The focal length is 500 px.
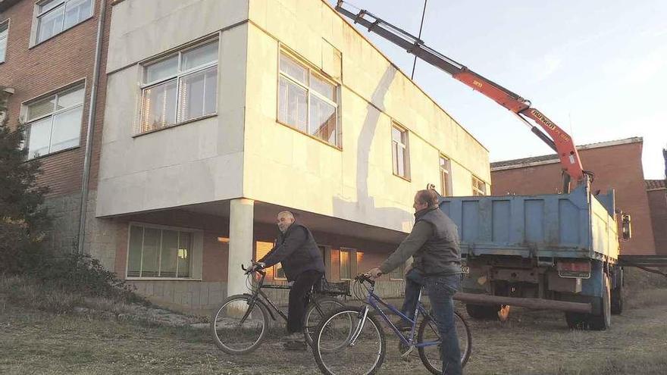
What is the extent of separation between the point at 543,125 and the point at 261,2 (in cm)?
974

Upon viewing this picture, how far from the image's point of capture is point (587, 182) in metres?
8.53

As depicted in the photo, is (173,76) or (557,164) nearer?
(173,76)

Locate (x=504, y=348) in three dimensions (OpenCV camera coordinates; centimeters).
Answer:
(223, 210, 657)

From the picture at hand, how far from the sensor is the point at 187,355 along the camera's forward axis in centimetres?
552

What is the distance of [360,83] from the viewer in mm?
13305

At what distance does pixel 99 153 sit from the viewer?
11.0m

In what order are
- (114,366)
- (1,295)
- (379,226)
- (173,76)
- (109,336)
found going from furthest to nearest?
(379,226) > (173,76) > (1,295) > (109,336) > (114,366)

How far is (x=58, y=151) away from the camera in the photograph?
12055 mm

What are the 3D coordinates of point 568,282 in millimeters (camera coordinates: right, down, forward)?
(3763, 1527, 8055)

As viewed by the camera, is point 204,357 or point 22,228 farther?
point 22,228

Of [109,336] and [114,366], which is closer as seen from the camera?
[114,366]

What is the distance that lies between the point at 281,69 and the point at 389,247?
10501mm

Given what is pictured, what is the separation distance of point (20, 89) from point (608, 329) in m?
15.0

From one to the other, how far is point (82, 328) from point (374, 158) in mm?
8432

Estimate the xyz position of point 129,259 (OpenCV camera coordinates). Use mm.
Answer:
(-4340, 1530, 10703)

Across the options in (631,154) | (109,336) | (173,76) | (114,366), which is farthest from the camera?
(631,154)

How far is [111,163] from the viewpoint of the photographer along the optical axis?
423 inches

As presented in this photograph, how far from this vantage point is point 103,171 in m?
10.9

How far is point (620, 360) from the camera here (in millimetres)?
5422

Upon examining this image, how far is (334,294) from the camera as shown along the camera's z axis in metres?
6.07

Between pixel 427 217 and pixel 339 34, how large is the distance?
8860mm

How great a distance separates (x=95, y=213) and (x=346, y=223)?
19.0ft
